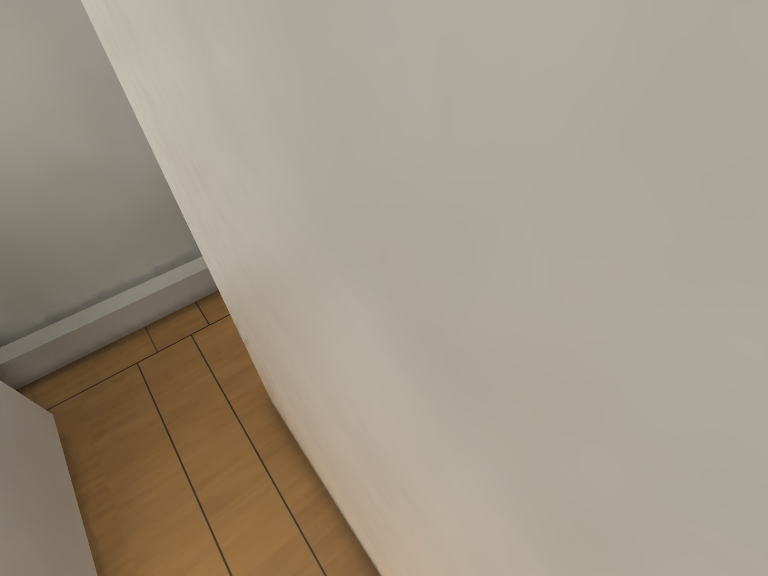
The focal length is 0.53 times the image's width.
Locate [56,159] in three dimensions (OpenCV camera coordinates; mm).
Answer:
(-667, -262, 846)

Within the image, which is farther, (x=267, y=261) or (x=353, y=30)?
(x=267, y=261)

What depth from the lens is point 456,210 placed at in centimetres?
7.7

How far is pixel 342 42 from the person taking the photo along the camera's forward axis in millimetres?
81

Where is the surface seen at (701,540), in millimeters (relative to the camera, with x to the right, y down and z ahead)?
(51, 41, 67)

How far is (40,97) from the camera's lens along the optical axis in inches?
30.31

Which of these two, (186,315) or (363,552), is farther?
(186,315)

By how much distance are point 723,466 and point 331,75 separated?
0.097 meters

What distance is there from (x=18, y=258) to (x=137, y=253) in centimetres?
23.6

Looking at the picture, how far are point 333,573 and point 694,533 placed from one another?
884 mm

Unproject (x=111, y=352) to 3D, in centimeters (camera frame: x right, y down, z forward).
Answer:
(-70.5, 16.7, 107.6)

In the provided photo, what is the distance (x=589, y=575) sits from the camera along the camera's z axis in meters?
0.104

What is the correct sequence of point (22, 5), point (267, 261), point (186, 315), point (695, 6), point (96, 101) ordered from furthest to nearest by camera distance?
1. point (186, 315)
2. point (96, 101)
3. point (22, 5)
4. point (267, 261)
5. point (695, 6)

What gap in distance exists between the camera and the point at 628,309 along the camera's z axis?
0.057m

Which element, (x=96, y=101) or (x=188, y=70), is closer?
(x=188, y=70)

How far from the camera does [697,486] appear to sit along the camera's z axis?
0.062 metres

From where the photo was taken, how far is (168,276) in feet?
3.639

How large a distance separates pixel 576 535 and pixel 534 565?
0.042 metres

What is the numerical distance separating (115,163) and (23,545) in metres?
0.725

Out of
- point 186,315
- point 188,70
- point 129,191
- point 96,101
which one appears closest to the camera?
point 188,70

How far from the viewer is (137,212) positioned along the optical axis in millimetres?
1019

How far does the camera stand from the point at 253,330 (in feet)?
1.676

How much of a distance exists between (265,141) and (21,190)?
995mm
